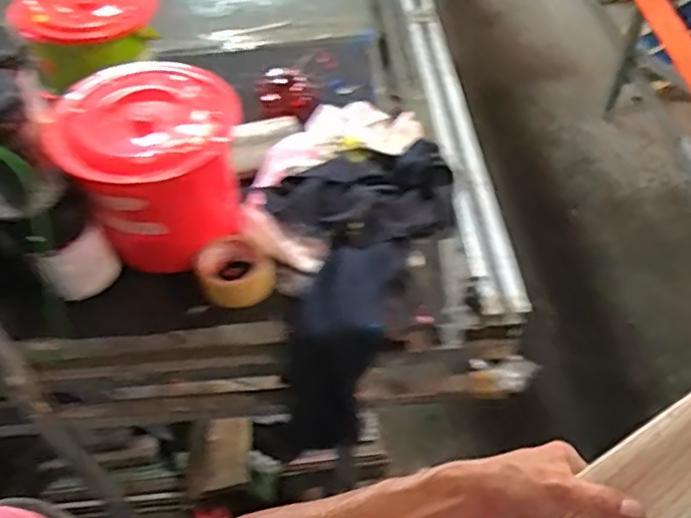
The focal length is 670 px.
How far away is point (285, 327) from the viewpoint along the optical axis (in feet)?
2.911

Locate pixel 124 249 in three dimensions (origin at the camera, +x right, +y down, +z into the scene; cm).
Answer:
(-28.8, -1.2, 87.7)

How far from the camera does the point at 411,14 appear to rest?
1326 millimetres

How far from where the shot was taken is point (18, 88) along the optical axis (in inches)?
28.10

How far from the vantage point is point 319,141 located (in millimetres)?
1064

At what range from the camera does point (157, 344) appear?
2.825ft

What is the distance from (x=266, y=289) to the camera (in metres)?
0.901

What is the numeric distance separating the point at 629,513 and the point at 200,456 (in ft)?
3.109

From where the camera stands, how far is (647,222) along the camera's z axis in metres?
2.045

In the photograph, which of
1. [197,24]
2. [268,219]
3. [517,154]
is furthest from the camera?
[517,154]

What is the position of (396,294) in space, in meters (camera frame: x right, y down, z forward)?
(0.069, 0.049, 0.921)

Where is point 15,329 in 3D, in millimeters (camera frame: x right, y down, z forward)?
(-417, 90, 853)

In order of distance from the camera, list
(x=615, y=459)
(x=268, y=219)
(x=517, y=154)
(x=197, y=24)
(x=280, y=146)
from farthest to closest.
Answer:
(x=517, y=154) > (x=197, y=24) > (x=280, y=146) > (x=268, y=219) > (x=615, y=459)

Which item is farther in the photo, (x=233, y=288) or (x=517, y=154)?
(x=517, y=154)

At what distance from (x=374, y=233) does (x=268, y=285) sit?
0.161 meters

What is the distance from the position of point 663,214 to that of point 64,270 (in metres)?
1.817

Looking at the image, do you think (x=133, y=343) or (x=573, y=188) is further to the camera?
(x=573, y=188)

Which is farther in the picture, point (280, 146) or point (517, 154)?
point (517, 154)

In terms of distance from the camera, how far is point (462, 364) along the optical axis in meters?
0.958

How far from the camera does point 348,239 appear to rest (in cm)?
92.7

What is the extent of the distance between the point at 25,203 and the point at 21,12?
353 millimetres

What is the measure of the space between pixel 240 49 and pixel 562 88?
5.236ft

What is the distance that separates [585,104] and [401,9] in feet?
4.394
